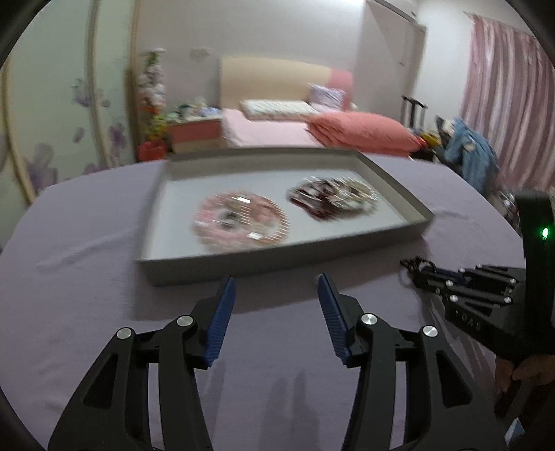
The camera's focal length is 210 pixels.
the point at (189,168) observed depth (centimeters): 29.0
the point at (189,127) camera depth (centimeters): 159.5
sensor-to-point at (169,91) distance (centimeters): 156.7
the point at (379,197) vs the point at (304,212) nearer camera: point at (304,212)
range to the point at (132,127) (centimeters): 152.5
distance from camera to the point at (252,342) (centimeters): 13.3
